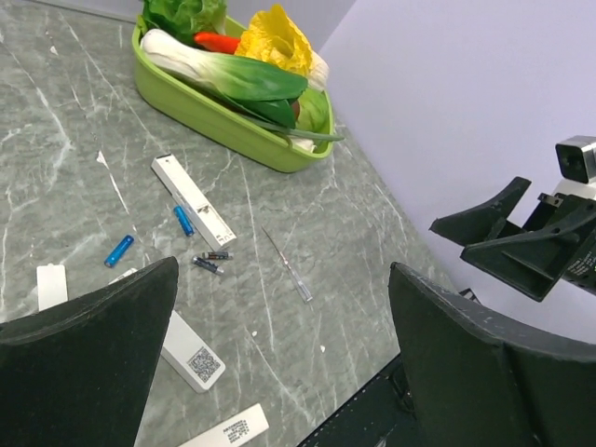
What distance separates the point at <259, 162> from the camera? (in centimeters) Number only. 63.9
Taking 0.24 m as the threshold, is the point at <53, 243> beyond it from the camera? yes
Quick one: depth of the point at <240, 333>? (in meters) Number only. 0.445
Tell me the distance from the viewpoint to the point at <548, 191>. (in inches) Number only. 26.8
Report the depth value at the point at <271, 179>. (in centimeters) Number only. 63.5
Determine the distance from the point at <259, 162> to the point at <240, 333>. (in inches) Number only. 12.2
